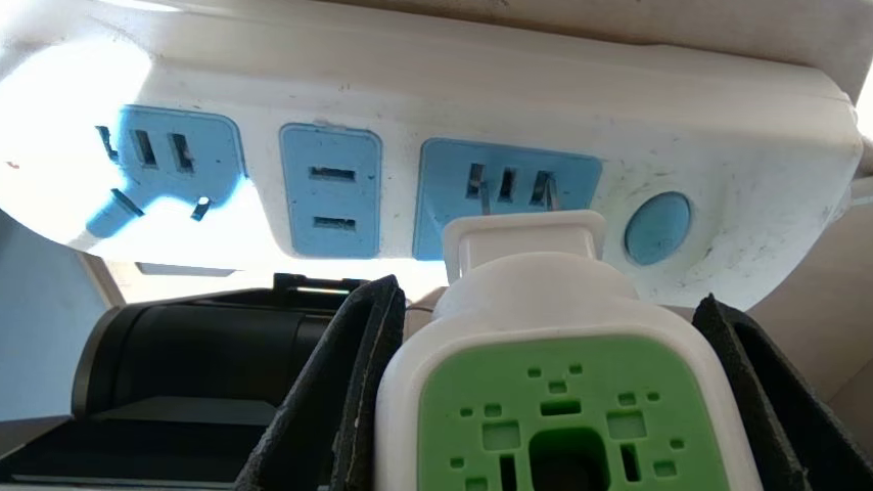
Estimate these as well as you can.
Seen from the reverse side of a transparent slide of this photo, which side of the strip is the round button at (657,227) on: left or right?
left
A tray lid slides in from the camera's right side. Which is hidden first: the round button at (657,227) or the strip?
the round button
